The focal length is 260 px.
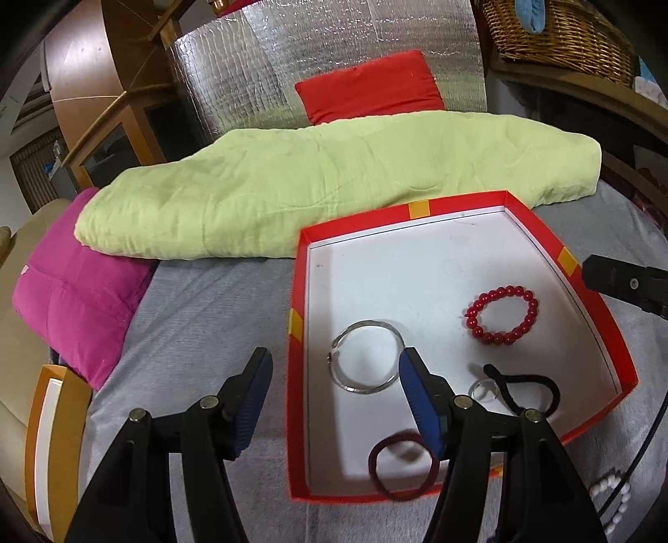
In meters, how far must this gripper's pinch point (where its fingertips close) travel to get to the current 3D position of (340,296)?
0.114

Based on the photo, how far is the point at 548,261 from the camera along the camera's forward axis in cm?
19.3

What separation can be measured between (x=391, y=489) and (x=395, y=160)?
0.320 metres

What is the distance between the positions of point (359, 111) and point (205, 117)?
51.9 cm

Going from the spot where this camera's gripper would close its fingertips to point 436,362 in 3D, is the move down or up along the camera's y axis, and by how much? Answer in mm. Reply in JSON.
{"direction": "down", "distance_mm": 21}

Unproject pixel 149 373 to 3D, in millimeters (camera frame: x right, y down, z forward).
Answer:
(-217, 102, 232)

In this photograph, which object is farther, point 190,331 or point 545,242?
point 190,331

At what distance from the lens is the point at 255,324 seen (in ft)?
0.827

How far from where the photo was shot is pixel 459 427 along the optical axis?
0.065m

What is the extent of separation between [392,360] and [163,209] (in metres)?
0.306

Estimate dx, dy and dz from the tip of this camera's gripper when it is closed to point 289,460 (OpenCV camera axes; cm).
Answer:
(-2.7, 7.5, 0.2)

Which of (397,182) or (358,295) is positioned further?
(397,182)

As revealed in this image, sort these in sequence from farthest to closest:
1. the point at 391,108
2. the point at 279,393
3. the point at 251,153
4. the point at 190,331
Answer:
1. the point at 391,108
2. the point at 251,153
3. the point at 190,331
4. the point at 279,393

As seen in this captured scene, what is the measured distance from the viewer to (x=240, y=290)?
11.50 inches

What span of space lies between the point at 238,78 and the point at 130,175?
0.547 metres

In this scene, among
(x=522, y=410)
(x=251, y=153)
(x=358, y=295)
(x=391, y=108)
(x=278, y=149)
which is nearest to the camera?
(x=522, y=410)

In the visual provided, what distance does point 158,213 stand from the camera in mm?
255

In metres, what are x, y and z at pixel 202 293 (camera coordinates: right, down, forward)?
(-0.171, 0.009, 0.304)

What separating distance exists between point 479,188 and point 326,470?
1.093ft

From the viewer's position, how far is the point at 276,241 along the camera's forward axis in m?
0.288

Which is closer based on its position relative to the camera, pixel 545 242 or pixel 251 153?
pixel 545 242

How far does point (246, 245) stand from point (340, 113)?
1.861ft

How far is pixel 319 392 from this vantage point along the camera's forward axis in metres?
0.185

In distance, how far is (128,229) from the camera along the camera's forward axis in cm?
25.6

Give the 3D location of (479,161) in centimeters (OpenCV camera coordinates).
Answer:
(19.6, -16.8, 27.2)

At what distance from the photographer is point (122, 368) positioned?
241mm

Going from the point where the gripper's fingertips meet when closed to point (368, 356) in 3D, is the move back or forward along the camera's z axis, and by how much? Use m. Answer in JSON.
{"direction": "forward", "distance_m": 0.063}
